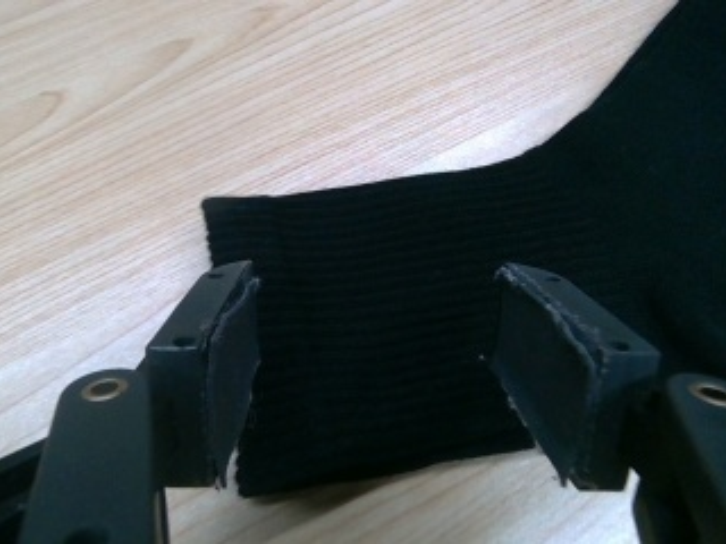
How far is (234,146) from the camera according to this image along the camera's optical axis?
16.1 centimetres

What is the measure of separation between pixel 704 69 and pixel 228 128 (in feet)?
0.54

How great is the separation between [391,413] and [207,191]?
92 millimetres

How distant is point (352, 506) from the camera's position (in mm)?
116

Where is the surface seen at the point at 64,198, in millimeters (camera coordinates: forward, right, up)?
(152, -96, 24)

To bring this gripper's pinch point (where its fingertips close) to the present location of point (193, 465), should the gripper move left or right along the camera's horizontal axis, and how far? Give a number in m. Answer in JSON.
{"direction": "left", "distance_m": 0.027}

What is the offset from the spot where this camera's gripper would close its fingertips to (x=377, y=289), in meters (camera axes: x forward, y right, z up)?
(0.011, 0.001, 0.003)

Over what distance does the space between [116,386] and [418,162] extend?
0.391 feet

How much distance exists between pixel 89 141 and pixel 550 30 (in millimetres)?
171

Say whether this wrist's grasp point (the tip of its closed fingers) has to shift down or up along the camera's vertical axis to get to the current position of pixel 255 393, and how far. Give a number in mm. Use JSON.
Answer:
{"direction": "down", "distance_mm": 18}

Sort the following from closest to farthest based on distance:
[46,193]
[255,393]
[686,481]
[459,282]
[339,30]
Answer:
1. [686,481]
2. [255,393]
3. [459,282]
4. [46,193]
5. [339,30]

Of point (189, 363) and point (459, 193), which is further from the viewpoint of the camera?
point (459, 193)

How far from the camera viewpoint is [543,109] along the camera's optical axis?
0.17 meters

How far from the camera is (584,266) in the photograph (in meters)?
0.13

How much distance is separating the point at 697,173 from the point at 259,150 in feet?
0.45

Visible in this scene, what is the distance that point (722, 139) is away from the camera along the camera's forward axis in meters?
0.16

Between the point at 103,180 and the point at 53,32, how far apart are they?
8.0 cm

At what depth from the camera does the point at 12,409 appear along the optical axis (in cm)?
12.3

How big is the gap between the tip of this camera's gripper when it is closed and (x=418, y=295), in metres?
0.01

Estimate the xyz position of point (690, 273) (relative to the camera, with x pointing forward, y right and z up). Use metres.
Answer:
(0.143, 0.091, 0.000)

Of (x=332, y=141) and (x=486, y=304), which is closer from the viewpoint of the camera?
(x=486, y=304)

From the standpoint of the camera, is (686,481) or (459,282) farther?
(459,282)

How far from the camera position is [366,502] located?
0.382 feet

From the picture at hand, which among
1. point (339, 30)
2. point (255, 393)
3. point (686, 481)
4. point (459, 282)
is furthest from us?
point (339, 30)

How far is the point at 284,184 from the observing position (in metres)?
0.15

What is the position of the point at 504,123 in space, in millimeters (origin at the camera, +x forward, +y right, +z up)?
(167, 47, 50)

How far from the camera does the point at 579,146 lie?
0.16 m
